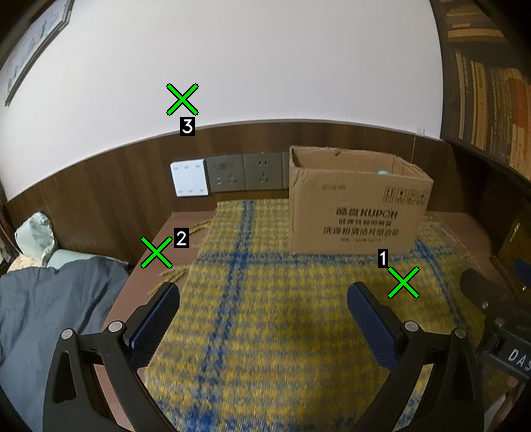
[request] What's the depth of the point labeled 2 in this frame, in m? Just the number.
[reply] 0.383
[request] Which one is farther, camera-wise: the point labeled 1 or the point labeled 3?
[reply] point labeled 3
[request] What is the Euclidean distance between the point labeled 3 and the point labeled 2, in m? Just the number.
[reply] 0.353
